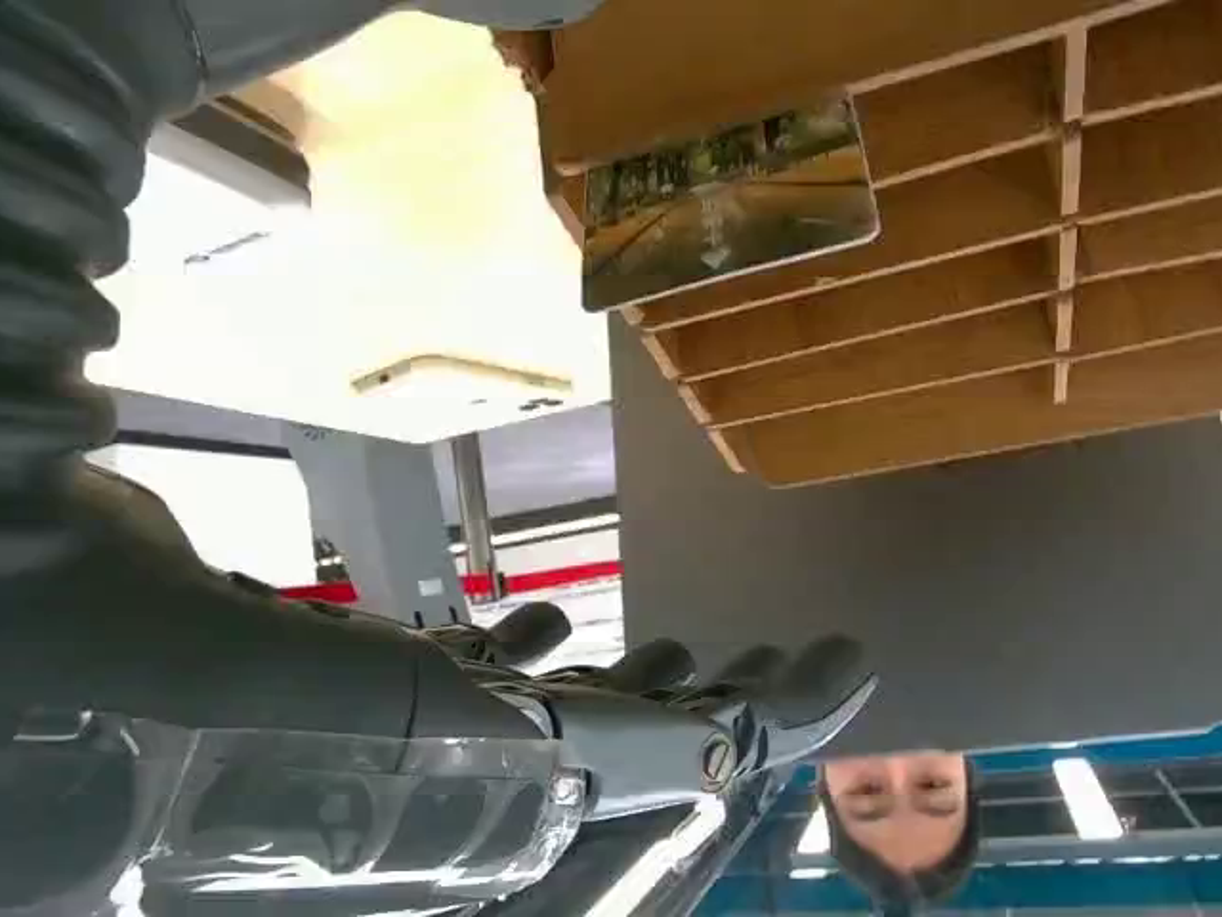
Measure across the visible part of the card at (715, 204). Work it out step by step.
Physical size: about 5.0 cm
Endpoints: (585, 239), (866, 165)
Apparent size = sqrt((866 - 585)^2 + (239 - 165)^2) = 291 px
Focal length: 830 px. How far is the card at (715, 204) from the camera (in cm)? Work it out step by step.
Distance = focal length * physical size / apparent size = 830 * 5.0 / 291 = 14.3 cm
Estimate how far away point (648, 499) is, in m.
0.375
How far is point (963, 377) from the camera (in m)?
0.213
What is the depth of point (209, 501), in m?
3.001
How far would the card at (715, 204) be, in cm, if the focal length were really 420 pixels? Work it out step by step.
Distance = focal length * physical size / apparent size = 420 * 5.0 / 291 = 7.2 cm
